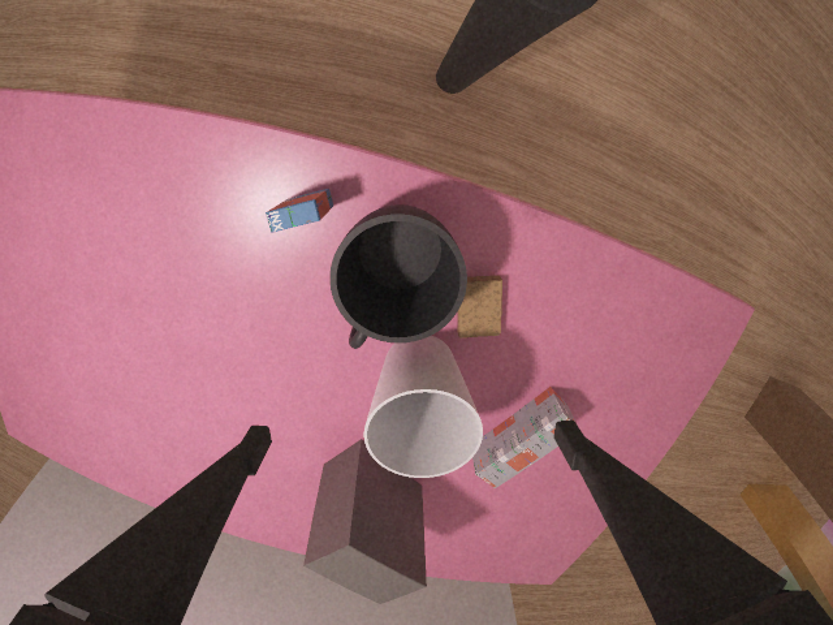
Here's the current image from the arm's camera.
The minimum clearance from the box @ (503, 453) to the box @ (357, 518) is 86 mm.
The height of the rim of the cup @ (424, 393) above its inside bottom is 104 mm.
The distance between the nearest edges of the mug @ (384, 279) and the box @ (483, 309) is 15 mm.
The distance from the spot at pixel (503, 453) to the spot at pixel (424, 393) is 105 mm.
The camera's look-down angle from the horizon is 65 deg.
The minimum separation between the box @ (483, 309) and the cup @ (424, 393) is 16 mm.
